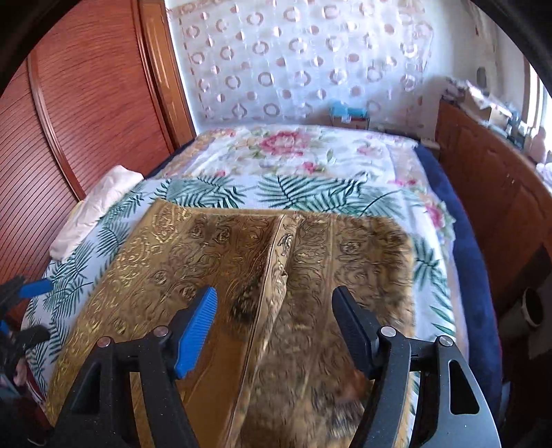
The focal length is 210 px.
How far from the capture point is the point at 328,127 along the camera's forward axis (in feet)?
3.68

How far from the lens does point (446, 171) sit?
1.24 meters

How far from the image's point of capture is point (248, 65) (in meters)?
1.42

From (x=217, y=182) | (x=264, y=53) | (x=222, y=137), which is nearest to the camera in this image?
(x=217, y=182)

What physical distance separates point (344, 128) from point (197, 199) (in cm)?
152.8

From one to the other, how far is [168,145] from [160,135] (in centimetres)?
9.5

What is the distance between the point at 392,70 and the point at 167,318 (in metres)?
1.97

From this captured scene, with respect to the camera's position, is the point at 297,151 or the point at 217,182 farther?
the point at 297,151

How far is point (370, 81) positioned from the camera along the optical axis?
1269mm

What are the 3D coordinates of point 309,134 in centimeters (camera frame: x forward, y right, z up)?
(105.4, 19.3, 54.1)

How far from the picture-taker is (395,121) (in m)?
1.42

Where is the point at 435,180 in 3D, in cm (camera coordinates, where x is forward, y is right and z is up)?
(68.2, 67.4, 22.7)

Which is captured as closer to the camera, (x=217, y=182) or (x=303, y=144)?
(x=217, y=182)

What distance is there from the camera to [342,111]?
1.44m

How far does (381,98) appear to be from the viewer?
132.9 cm

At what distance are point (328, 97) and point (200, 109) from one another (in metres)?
1.27

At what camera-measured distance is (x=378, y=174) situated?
734 mm
